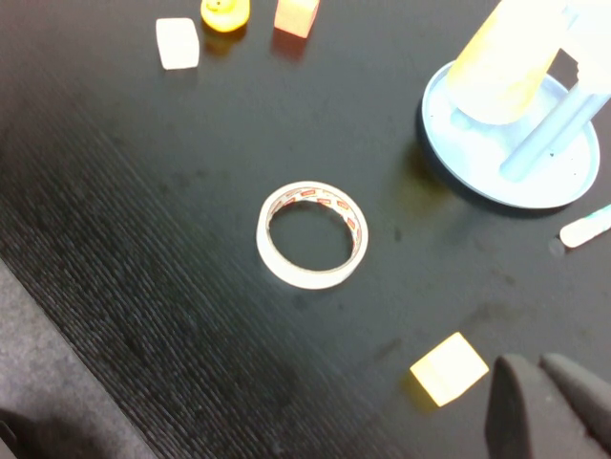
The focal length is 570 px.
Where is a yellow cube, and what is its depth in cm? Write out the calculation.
Location: (449, 367)
Edge pixels: (425, 389), (474, 350)
Size in pixels = sqrt((474 - 425)^2 + (389 - 350)^2) = 63 px
Real size ≈ 4.8 cm
Depth = focal length * real size / size in pixels = 570 * 4.8 / 63 = 43.4 cm
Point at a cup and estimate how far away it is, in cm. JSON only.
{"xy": [505, 59], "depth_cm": 47.5}
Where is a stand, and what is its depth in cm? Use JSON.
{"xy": [474, 176], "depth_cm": 56.5}
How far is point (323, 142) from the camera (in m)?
0.543
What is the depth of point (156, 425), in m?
0.397
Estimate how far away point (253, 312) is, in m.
0.447
